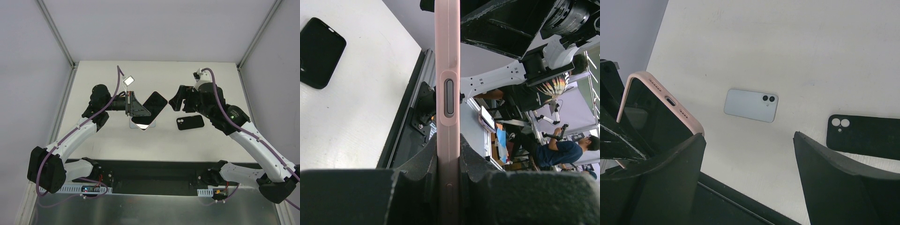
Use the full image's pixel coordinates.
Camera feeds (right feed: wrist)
The left-right offset of the pale phone at pixel x=751, y=105 with respect to the end effector is 0.4 cm to the right.
The side offset from the fingertips to the black case at pixel x=864, y=136 works out to 22.6 cm to the right.
Projected onto the approach axis, the distance from the fingertips to the pale phone at pixel x=751, y=105 comes to 23.6 cm.
Along the gripper's pointing direction, the black case at pixel x=864, y=136 lies ahead of the fingertips by 11.3 cm.
